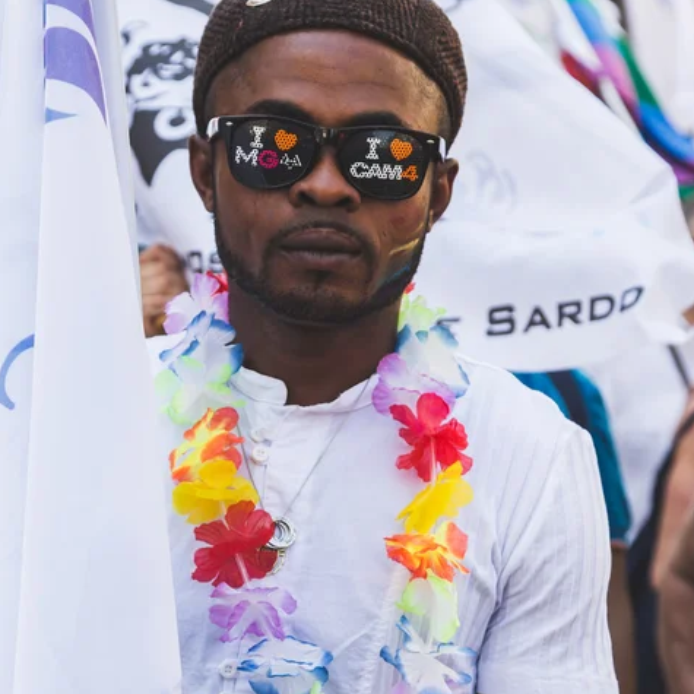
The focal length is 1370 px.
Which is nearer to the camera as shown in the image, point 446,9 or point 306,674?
point 306,674

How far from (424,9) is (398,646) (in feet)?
2.85

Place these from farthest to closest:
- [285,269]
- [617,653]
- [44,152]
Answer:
[617,653] → [285,269] → [44,152]

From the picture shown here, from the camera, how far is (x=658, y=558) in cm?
417

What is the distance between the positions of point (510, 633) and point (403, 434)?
0.31 m

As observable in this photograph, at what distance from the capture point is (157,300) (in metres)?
2.99

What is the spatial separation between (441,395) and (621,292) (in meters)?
1.23

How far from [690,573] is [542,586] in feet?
7.83

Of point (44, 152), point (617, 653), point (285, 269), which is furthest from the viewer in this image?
point (617, 653)

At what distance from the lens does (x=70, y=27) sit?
1576 millimetres

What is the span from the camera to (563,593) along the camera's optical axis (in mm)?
1805

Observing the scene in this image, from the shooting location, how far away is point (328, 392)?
193 cm

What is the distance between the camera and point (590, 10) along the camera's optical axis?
378cm

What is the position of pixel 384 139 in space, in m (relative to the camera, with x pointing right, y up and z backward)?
(0.05, 0.27, -1.78)

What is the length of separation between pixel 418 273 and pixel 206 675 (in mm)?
1453

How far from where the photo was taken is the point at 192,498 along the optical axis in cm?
187

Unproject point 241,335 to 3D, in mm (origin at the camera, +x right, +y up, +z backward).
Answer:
(-151, 17, -1962)

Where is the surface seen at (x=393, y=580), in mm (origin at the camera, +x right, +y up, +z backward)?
(63, -314, -1841)

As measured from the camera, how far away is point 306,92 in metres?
1.79

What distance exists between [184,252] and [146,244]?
0.57ft

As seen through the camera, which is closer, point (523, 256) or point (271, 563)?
point (271, 563)

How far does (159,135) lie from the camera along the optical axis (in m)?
2.96

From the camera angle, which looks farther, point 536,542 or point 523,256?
point 523,256
